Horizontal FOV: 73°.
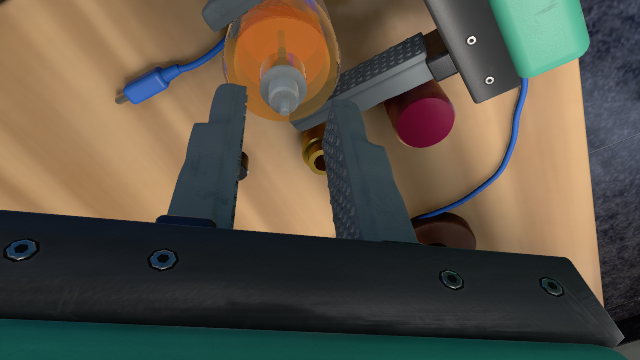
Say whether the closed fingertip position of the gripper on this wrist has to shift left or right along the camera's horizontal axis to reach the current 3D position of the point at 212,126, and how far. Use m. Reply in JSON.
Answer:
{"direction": "left", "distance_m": 0.019}

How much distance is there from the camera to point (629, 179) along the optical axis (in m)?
1.404

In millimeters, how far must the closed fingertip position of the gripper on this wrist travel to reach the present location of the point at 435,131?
108

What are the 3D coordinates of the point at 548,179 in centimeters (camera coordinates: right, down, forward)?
(17.5, 0.0, 33.2)

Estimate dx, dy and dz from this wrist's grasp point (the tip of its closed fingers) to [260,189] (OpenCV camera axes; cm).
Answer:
(-3.1, 3.1, 15.4)

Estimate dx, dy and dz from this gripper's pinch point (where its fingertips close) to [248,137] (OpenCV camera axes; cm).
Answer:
(-3.5, -0.4, 12.6)

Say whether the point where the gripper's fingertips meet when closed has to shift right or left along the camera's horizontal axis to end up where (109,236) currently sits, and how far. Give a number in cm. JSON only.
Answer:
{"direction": "left", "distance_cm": 2.2}

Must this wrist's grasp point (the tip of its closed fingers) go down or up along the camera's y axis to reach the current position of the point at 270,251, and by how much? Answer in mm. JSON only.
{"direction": "down", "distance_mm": 37}

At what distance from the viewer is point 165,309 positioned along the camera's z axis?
63 millimetres

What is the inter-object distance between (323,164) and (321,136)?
0.020 metres

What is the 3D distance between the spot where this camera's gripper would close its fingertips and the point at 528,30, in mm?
97

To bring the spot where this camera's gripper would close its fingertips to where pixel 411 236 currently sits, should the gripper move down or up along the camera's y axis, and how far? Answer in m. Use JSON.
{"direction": "down", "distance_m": 0.038}

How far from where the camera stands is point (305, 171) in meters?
0.309

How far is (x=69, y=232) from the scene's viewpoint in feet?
0.232

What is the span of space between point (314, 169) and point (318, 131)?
25 mm

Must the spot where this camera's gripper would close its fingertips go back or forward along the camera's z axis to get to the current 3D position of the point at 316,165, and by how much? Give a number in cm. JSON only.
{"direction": "forward", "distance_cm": 11.8}

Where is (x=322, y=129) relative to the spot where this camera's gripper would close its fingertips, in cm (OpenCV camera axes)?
(1.4, -0.9, 11.9)

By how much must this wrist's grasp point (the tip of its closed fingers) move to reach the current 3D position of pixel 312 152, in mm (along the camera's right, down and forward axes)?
(8, 7, 109)

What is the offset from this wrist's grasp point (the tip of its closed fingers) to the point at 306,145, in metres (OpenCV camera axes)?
(0.004, 0.002, 0.114)
